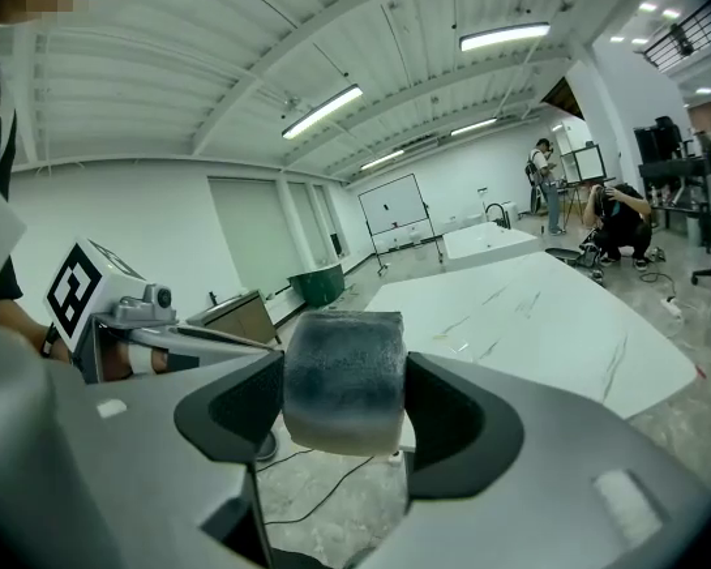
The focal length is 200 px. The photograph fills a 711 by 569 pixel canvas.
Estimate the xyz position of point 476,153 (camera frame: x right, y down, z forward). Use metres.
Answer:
(3.241, -3.330, 4.014)

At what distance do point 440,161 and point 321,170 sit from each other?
3.211 metres

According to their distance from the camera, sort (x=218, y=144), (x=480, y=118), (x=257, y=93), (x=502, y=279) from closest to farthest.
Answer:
1. (x=502, y=279)
2. (x=257, y=93)
3. (x=218, y=144)
4. (x=480, y=118)

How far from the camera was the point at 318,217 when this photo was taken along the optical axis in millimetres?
4547

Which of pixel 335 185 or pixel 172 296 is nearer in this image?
pixel 172 296

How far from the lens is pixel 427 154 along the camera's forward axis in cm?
433.7

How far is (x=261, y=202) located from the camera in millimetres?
3181

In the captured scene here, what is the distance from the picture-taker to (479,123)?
3254mm

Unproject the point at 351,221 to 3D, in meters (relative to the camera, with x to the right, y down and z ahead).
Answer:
(-0.106, -1.772, 5.315)

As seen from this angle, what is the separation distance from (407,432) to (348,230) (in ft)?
17.053

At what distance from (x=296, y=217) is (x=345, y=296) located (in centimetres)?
191.3

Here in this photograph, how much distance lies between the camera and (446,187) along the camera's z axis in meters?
4.641

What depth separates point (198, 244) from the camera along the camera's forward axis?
6.637 feet

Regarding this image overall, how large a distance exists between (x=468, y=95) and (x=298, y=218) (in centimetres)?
432.0

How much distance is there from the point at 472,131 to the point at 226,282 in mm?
6316

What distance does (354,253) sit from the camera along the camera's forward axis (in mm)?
5296

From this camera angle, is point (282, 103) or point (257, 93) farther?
point (282, 103)

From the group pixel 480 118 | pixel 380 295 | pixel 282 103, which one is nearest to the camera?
pixel 380 295

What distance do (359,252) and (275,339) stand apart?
3.553 metres

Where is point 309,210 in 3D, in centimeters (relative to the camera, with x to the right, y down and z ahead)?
(-110.6, -176.8, 444.7)

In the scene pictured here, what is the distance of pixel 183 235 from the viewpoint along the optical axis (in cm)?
183.9

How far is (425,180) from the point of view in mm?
4749

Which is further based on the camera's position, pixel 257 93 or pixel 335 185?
pixel 335 185
